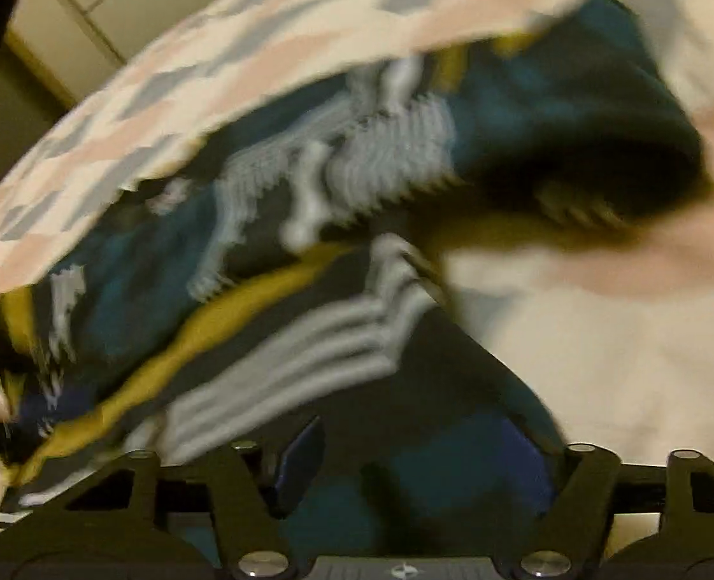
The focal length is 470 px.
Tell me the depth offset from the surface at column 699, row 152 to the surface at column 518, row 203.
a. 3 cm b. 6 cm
b
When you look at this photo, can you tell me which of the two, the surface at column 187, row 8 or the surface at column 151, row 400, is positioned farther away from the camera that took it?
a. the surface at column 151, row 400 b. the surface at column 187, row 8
b
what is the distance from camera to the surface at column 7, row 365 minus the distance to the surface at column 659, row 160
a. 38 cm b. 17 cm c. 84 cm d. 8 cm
b
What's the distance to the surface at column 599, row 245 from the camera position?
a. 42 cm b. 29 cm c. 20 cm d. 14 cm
c
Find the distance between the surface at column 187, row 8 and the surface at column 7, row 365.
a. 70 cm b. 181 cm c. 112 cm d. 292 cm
b
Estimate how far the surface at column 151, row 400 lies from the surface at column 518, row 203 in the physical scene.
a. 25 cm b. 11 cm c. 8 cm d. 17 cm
a
